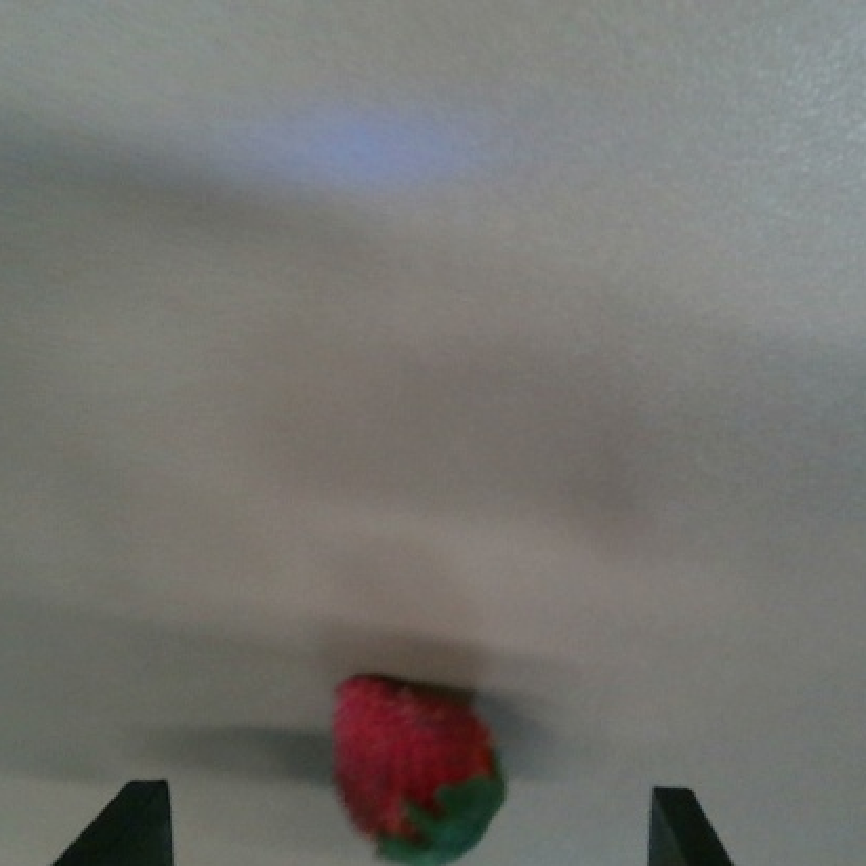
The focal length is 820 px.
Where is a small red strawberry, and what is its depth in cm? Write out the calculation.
Position in the image: (417, 766)
Endpoints: (337, 770), (499, 770)
Size in the image = 499 - 337 = 162 px
True size ≈ 3.3 cm
Depth = focal length · true size / size in the image = 820 · 3.3 / 162 = 16.7 cm
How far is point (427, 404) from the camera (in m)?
0.152
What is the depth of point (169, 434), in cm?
15.1
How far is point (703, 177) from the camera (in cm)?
13.9
